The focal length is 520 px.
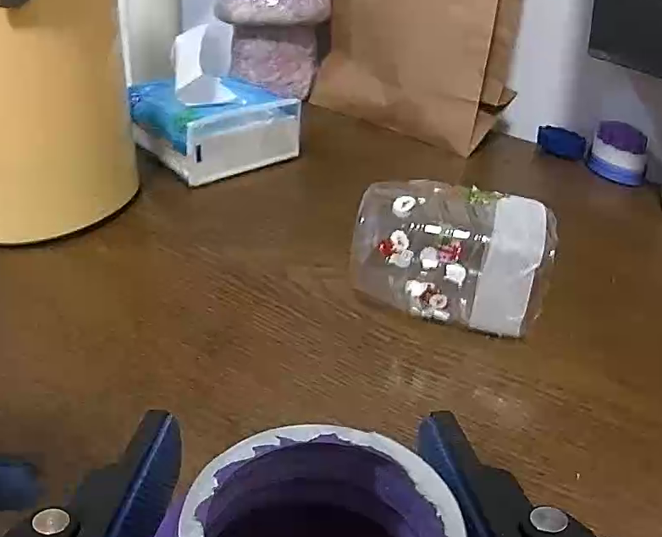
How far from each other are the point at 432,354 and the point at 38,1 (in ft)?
0.92

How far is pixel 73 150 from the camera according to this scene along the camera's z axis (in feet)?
0.95

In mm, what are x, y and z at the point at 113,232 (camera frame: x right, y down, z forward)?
(-142, -25, 320)

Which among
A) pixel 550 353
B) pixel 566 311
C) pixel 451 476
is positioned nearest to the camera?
pixel 451 476

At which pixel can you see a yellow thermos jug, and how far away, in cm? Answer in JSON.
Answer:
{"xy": [27, 50], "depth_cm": 24.0}

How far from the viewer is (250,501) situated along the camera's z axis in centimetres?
8.6

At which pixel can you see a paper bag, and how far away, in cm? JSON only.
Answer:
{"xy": [417, 6], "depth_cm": 44.3}

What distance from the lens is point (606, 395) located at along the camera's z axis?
22.1cm

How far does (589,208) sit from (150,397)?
1.175 ft

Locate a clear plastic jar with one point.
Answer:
(450, 260)

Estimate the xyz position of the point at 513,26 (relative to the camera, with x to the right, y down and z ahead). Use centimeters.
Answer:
(17.1, -22.4, 42.5)

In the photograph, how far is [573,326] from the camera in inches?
10.37

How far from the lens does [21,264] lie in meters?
0.28

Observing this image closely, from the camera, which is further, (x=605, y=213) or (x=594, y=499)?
(x=605, y=213)

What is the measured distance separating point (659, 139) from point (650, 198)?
74mm

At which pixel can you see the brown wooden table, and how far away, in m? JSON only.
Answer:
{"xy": [223, 320], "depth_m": 0.253}

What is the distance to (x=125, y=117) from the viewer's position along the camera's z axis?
0.33 metres

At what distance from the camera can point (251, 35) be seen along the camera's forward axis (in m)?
0.51

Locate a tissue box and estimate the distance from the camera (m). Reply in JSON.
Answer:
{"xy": [223, 124], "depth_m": 0.364}

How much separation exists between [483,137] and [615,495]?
1.320 ft

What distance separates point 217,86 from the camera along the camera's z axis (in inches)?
15.34

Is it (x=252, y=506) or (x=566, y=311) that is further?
(x=566, y=311)
